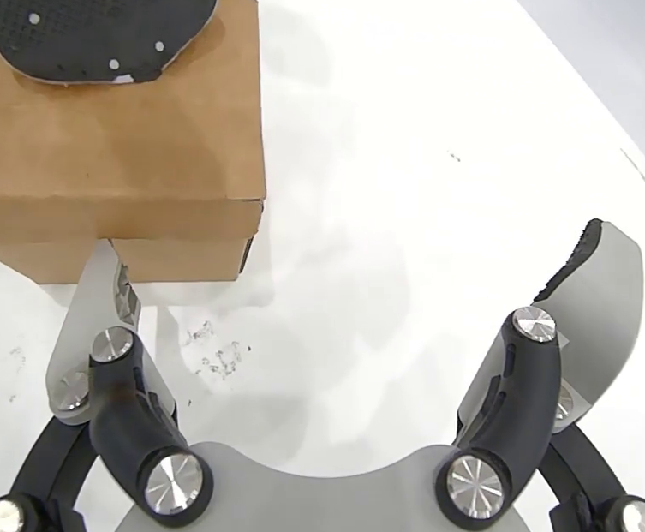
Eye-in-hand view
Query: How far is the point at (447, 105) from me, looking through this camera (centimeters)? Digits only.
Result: 24.4
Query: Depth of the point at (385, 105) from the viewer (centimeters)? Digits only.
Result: 23.2
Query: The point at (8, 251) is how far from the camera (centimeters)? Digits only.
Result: 13.2
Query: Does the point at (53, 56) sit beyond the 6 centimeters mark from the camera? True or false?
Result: True.
